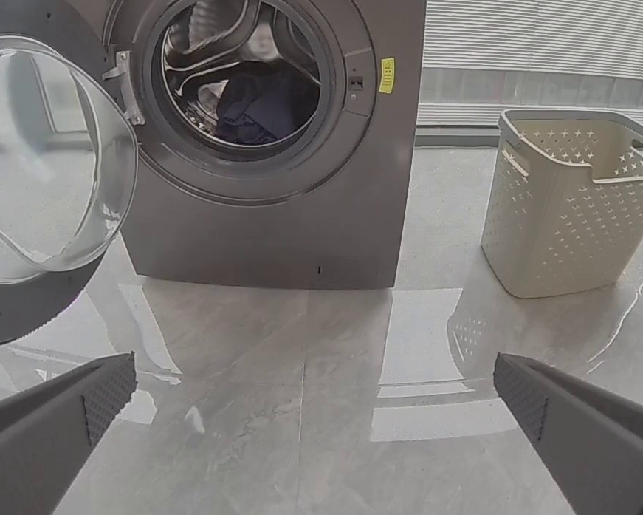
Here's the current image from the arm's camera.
- How far does the camera sit from the spot at <164, 471>?
A: 289 mm B: 1112 mm C: 567 mm
- C
- Which is at less depth: the spot at <443, 316> or the spot at <159, 23>?
A: the spot at <159, 23> B: the spot at <443, 316>
- A
- Pick the nearer of the spot at <179, 2> and the spot at <485, 60>.
A: the spot at <485, 60> B: the spot at <179, 2>
- B
- How far back from the lens is the spot at <254, 103>?
A: 1340 mm B: 708 mm
- B
- I want to know how far the spot at <443, 316> is from the spot at <254, 103>.
A: 1013 mm B: 336 mm C: 584 mm D: 194 mm
- C
- Give the depth of the spot at <328, 284> relative to the camera.
A: 834 mm B: 1660 mm C: 419 mm
- A
- I want to know how far the spot at <485, 60> is from the spot at <179, 2>.
A: 1840 mm B: 1107 mm
- B
